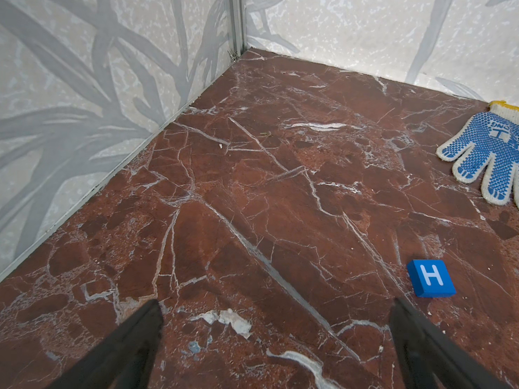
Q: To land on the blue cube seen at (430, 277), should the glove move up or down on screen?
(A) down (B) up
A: A
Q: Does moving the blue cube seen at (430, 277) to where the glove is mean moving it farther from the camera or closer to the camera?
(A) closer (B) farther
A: B
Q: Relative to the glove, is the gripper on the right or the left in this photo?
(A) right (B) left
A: B
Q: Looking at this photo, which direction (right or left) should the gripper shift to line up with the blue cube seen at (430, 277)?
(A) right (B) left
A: A
